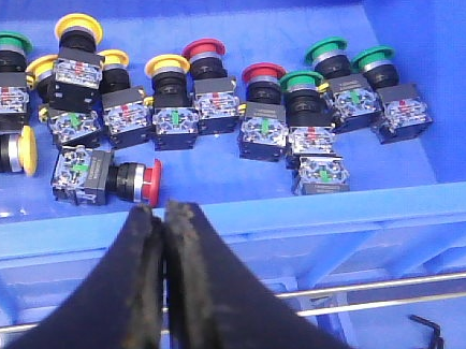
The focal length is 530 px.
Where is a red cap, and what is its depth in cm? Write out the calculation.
Location: (205, 44)
Endpoints: (182, 50), (224, 45)
Span in the image = √((224 - 182)² + (50 - 45)²) = 42 px
True span ≈ 3.6 cm
Depth = focal length · true span / span in the image = 530 · 3.6 / 42 = 45.4 cm
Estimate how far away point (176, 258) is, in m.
0.106
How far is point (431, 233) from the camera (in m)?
0.292
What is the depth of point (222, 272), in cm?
9.0
